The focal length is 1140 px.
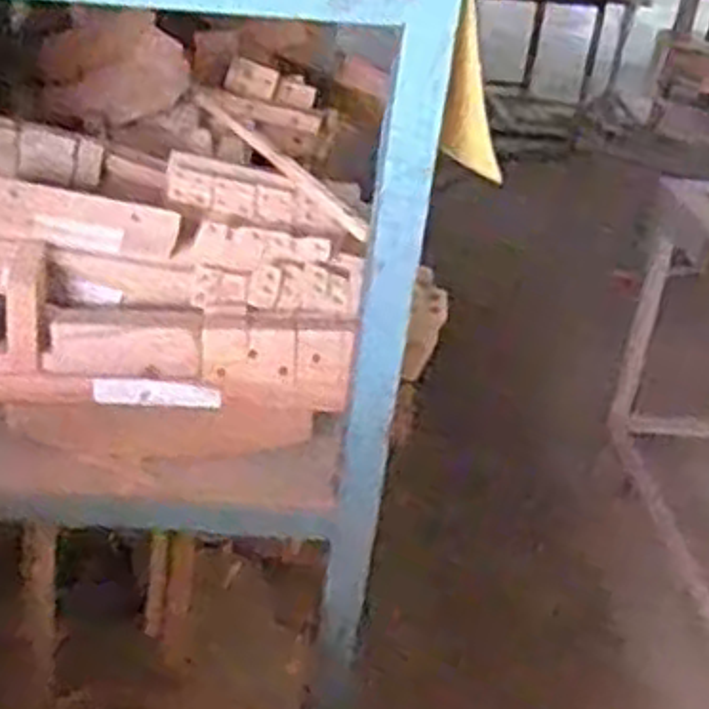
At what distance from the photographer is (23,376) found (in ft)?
4.23

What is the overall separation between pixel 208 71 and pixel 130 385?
0.86m

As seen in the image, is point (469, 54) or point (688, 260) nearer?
point (469, 54)

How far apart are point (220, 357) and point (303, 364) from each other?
9.5 cm

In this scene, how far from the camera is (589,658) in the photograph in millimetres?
2530

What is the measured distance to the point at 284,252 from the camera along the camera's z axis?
4.459ft

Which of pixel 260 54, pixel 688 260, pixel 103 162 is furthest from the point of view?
pixel 688 260

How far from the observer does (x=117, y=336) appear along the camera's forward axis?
4.177 ft

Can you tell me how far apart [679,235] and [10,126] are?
1.73 meters

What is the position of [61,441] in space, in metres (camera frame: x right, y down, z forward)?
(-0.345, 0.102, 1.323)

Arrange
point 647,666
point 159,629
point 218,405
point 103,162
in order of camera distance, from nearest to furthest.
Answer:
1. point 218,405
2. point 103,162
3. point 159,629
4. point 647,666

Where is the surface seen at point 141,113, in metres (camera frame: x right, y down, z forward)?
(-0.319, -0.363, 1.688)

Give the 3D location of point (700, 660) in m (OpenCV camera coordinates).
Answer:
(0.655, 0.583, 2.280)

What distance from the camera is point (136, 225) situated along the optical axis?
130.7cm

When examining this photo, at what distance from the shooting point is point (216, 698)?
5.919 ft

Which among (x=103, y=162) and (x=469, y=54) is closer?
(x=469, y=54)

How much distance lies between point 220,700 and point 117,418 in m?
0.69

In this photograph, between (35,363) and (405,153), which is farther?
(35,363)

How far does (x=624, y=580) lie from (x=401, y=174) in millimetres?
1629

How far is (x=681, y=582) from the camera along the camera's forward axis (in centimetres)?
235.9

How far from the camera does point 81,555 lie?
65.70 inches

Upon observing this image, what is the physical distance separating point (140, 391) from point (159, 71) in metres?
0.61

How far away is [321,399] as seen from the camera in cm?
130.7
